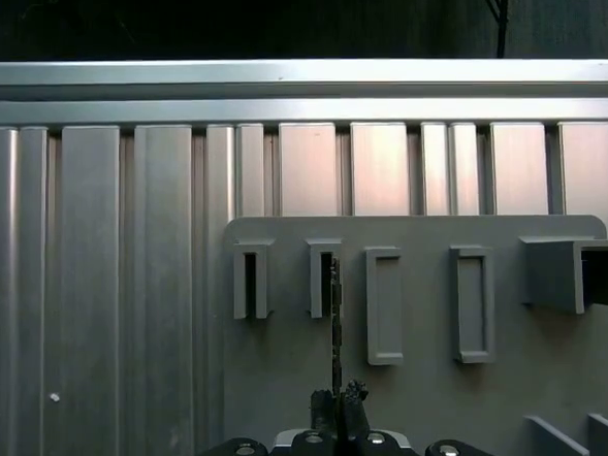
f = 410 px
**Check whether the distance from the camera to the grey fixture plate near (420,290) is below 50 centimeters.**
Yes.

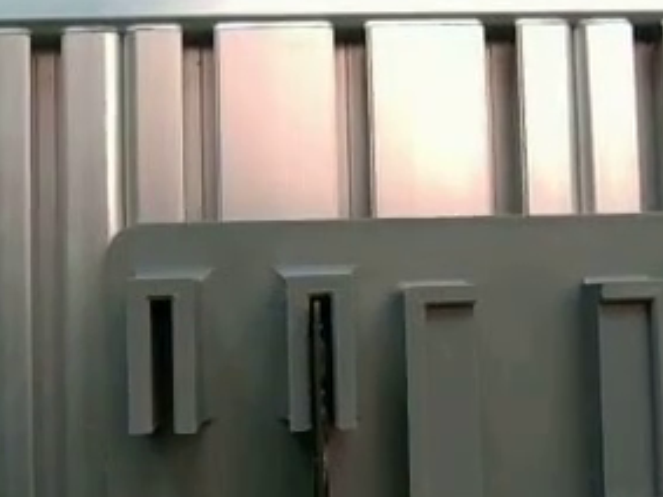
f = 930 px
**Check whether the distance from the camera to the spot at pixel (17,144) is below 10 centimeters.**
No.

